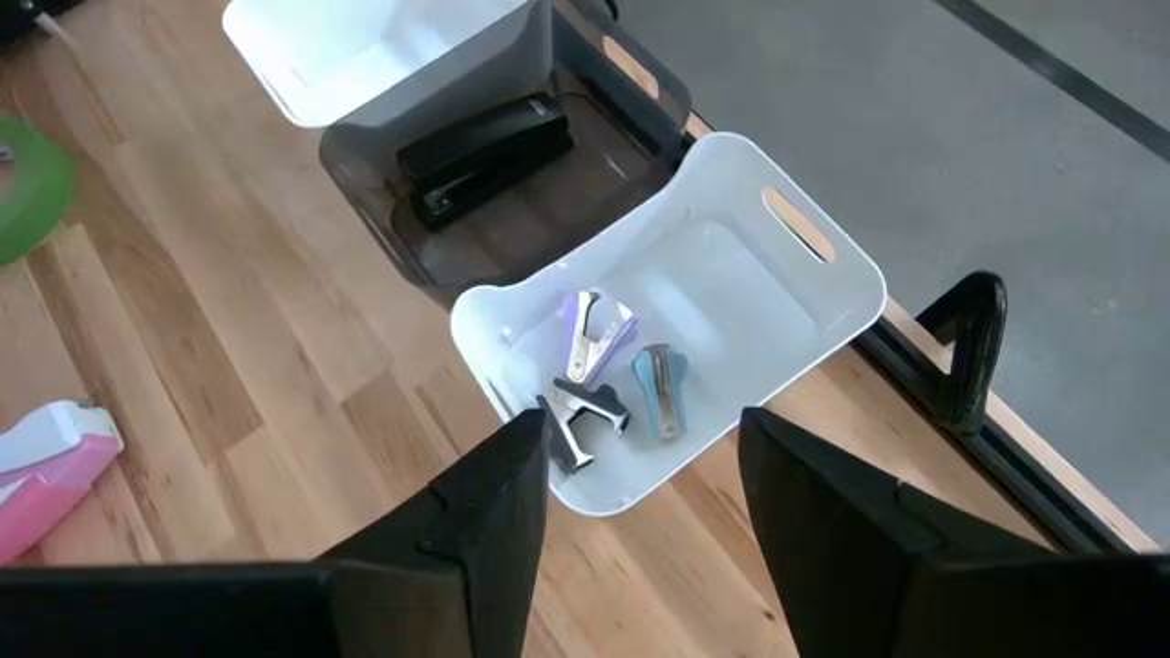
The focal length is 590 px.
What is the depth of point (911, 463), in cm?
34.1
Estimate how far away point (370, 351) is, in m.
0.39
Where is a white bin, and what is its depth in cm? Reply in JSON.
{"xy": [733, 295], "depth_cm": 38.0}
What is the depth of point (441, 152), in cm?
37.9
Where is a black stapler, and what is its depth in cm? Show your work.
Position in the image: (472, 158)
Opposite edges: (409, 196), (560, 106)
Size in pixels = sqrt((560 - 409)^2 + (196 - 106)^2) = 176 px
Real size: about 11.8 cm
Depth = focal length * real size / size in pixels = 590 * 11.8 / 176 = 39.6 cm
